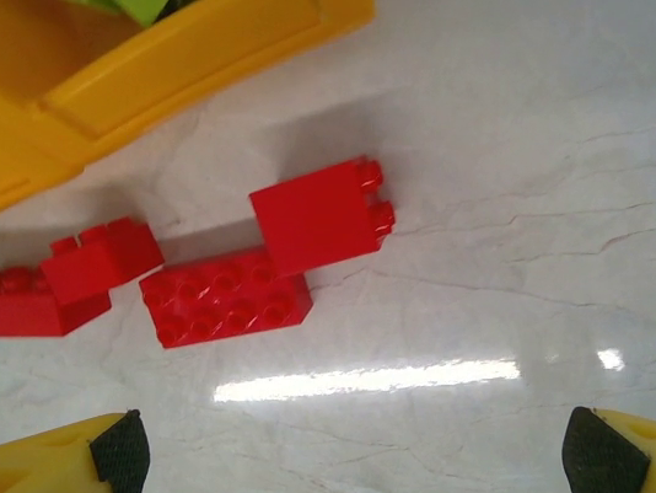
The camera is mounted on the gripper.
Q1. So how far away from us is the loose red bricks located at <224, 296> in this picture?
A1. 0.193 metres

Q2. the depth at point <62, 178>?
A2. 0.182 metres

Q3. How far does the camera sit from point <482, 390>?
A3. 0.200 metres

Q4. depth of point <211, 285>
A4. 0.192 metres

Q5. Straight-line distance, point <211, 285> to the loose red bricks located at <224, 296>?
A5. 0.006 metres

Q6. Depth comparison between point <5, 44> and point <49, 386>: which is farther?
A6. point <49, 386>

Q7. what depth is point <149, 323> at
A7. 0.227 metres

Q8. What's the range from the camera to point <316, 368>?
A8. 0.214 metres

